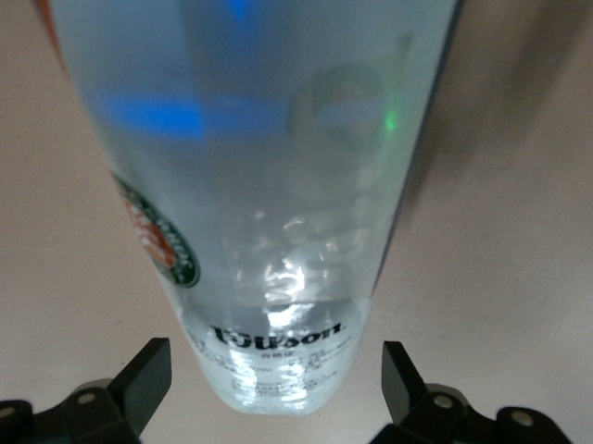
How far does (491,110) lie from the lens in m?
0.124

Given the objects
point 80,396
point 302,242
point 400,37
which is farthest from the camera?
point 80,396

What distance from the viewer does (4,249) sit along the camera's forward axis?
0.601 ft

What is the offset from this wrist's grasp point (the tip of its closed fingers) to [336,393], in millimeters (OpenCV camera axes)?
(45, 96, 172)

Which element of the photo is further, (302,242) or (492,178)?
(492,178)

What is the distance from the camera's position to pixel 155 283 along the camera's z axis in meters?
0.205

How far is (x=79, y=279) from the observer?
0.203 m

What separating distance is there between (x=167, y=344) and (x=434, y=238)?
0.130 meters

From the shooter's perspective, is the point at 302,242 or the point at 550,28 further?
the point at 550,28

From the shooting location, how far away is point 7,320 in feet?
0.784

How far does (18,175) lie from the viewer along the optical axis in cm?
14.8

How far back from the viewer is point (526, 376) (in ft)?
0.987

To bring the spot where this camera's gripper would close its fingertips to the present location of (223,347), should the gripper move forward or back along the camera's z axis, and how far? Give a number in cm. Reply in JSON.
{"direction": "back", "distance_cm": 6.5}

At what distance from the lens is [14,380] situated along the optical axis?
1.052ft

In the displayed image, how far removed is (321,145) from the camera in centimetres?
5.2

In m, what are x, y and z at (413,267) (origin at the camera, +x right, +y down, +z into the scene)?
(0.061, 0.022, 0.191)

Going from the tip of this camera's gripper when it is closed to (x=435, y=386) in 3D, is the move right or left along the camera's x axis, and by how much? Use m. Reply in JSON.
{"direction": "right", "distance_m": 0.058}

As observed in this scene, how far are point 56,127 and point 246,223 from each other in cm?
11.2

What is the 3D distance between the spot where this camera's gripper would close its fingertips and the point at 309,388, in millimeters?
44

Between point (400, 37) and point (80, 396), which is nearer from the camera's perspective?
point (400, 37)

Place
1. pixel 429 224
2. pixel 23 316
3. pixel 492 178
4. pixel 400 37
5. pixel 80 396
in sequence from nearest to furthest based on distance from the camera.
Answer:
pixel 400 37, pixel 80 396, pixel 492 178, pixel 429 224, pixel 23 316

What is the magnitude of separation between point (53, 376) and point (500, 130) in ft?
1.256

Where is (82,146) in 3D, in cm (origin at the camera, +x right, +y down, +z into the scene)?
(-8.3, -3.1, 13.7)

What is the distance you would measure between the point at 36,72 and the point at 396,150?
122mm

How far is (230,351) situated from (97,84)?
7.5 cm

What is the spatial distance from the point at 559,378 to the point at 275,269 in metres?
0.348

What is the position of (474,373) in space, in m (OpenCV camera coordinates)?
(0.147, 0.124, 0.298)
